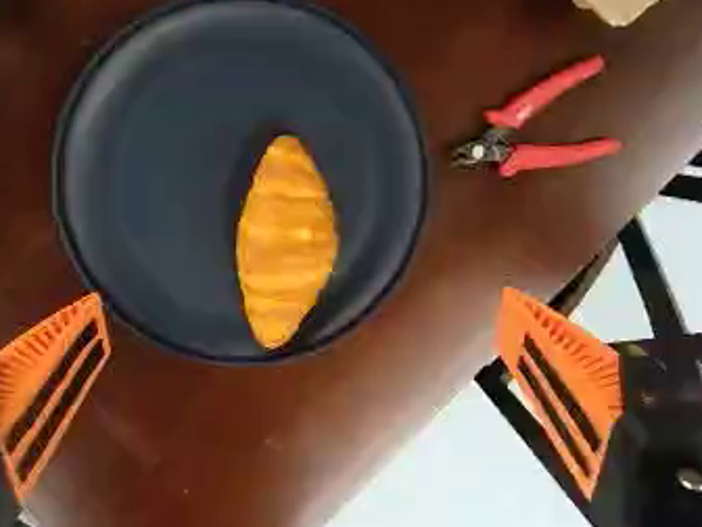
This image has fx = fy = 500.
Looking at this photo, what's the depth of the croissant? ~32.2 cm
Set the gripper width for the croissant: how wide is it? ~6.7 cm
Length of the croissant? ~14.2 cm
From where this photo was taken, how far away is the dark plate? ~35.6 cm
